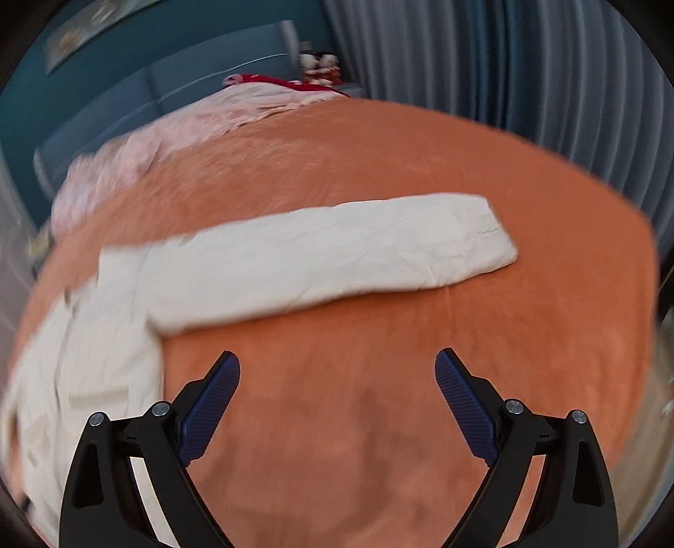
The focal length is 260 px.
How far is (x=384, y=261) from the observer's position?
24.5cm

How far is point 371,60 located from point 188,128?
122.2cm

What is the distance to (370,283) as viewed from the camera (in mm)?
229

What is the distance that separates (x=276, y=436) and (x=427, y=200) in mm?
304

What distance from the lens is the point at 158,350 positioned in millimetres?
230

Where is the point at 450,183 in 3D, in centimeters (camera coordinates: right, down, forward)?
(17.6, -15.7, 36.4)

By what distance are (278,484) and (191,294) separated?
0.204 meters

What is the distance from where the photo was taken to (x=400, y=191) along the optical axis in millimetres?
365

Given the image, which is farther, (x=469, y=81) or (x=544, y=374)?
(x=469, y=81)

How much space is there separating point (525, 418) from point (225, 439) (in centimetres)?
20.6

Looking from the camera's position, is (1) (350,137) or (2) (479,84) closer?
(1) (350,137)

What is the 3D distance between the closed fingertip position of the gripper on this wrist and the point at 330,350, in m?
0.087

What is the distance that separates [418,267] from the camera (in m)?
0.239

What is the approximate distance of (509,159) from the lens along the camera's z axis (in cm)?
40.7

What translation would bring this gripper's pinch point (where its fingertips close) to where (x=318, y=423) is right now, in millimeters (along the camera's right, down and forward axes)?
(-16, 67, 44)

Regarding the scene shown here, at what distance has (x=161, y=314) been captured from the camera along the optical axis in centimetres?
23.3

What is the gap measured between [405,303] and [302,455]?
155 mm

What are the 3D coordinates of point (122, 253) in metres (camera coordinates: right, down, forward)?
(-0.380, -0.052, 0.341)

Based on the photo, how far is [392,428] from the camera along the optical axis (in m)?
0.162

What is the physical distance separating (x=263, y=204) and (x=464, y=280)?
0.323m

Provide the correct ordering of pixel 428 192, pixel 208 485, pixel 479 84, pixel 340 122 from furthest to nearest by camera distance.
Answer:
1. pixel 479 84
2. pixel 340 122
3. pixel 428 192
4. pixel 208 485

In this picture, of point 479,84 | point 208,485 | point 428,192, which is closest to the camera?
point 208,485

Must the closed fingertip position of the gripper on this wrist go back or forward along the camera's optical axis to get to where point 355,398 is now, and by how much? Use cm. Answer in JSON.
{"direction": "forward", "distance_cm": 5.3}

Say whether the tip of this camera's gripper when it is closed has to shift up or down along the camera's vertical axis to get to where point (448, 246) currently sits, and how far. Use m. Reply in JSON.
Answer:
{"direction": "up", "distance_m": 0.074}

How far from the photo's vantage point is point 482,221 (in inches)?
10.38

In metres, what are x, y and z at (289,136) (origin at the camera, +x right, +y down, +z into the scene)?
(-0.142, -0.426, 0.666)

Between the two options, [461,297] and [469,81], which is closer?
[461,297]
